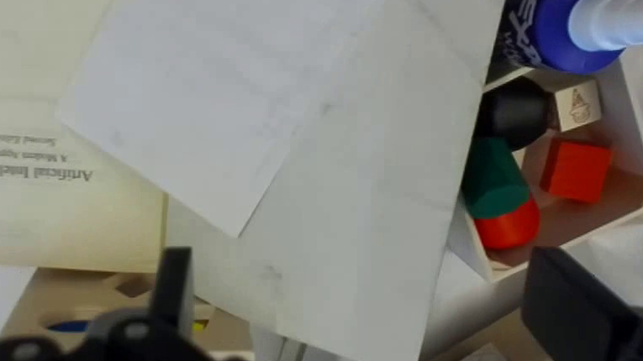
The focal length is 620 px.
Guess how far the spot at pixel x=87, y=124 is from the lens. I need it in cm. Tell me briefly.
About 35.2cm from the camera.

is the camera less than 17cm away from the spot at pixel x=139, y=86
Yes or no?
No.

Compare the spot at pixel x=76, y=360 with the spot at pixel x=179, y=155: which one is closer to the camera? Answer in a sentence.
That's the spot at pixel x=76, y=360.

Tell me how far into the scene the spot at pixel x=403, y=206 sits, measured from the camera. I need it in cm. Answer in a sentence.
It's roughly 35.2cm from the lens.

